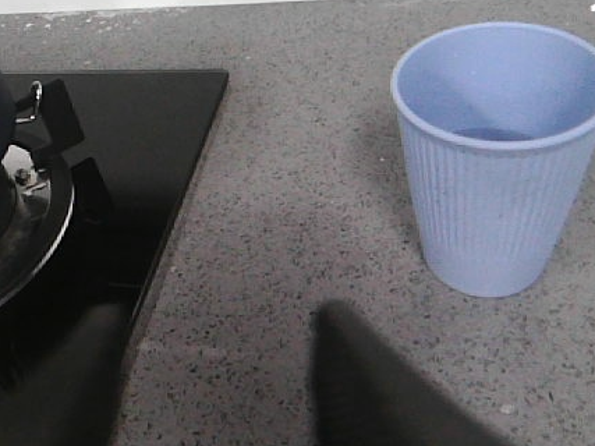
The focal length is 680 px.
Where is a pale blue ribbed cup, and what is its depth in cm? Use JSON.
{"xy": [506, 105], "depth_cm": 31.4}
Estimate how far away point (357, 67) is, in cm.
47.9
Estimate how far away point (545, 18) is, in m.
0.476
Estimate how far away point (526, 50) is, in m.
0.298
